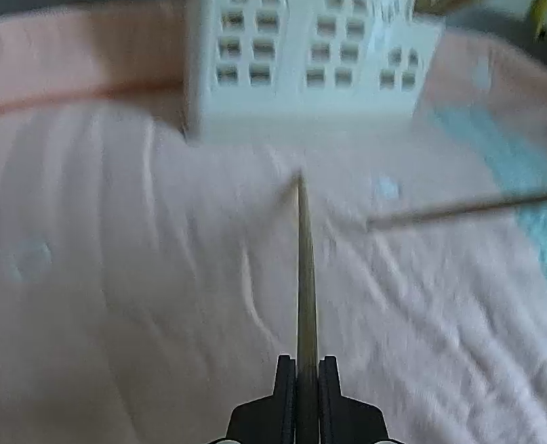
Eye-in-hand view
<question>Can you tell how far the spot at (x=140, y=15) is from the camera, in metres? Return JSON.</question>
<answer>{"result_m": 0.314}</answer>
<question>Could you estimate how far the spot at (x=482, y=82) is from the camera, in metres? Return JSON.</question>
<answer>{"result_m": 0.455}</answer>
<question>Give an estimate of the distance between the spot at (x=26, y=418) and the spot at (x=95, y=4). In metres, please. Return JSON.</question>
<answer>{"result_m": 0.324}</answer>
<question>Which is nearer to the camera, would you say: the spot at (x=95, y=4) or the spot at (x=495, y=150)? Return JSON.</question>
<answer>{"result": "spot at (x=95, y=4)"}</answer>
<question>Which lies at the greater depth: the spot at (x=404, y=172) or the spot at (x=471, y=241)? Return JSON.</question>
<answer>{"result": "spot at (x=404, y=172)"}</answer>
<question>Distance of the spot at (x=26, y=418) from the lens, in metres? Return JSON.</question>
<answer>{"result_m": 0.133}</answer>
